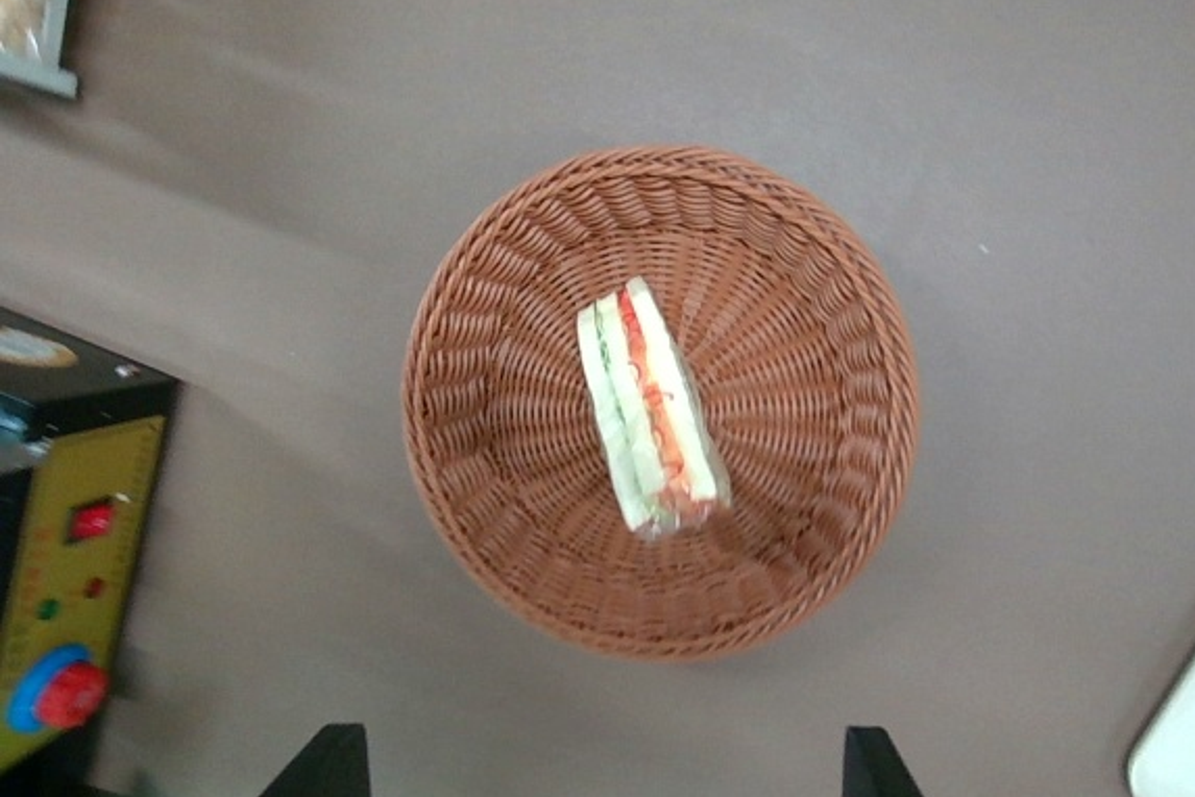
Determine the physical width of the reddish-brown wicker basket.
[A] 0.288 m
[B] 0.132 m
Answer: [A] 0.288 m
